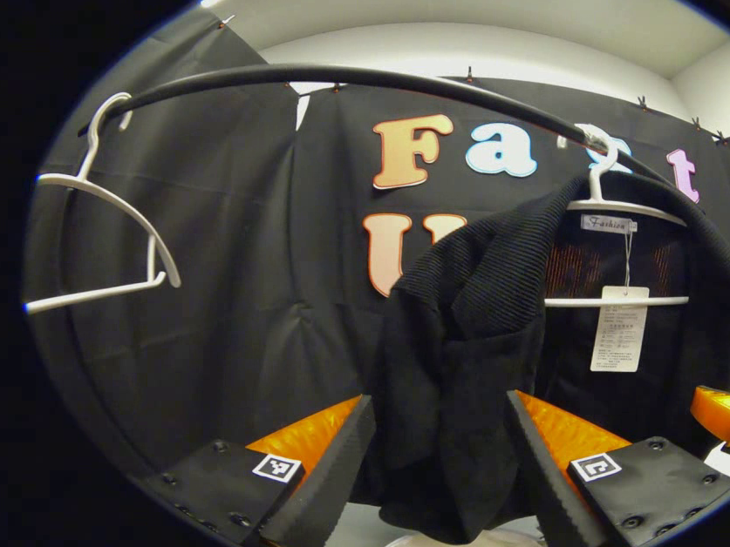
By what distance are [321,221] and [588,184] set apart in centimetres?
99.9

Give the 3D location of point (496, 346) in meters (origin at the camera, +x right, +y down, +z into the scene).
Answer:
(0.094, 0.062, 0.182)

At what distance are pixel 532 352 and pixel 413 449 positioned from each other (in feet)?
0.483

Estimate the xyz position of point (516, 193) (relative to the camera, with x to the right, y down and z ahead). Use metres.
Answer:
(0.491, -0.310, 0.792)

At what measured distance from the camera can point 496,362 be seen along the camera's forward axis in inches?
7.04

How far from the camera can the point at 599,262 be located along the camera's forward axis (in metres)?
0.181

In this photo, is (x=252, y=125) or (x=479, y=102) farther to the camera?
(x=252, y=125)

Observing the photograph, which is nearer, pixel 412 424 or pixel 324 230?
pixel 412 424

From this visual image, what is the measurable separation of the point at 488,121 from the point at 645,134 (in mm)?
724

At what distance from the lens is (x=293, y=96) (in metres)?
1.060

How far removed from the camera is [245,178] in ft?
2.768

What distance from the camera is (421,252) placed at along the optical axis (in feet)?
3.023

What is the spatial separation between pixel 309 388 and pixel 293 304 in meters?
0.386

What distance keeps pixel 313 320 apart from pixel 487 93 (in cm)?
103.5

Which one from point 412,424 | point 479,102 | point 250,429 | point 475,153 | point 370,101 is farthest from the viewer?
point 370,101

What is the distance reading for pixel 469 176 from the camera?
85.8 centimetres

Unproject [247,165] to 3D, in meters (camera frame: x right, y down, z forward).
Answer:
(-0.435, -0.407, 0.845)

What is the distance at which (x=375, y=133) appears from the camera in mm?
1009

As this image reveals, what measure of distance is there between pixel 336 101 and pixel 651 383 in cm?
149.8

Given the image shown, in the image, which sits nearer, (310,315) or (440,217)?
(440,217)

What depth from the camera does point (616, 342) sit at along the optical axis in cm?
16.9

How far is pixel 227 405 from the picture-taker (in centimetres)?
67.2

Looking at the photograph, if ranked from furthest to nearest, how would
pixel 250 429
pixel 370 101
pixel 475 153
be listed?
1. pixel 370 101
2. pixel 475 153
3. pixel 250 429
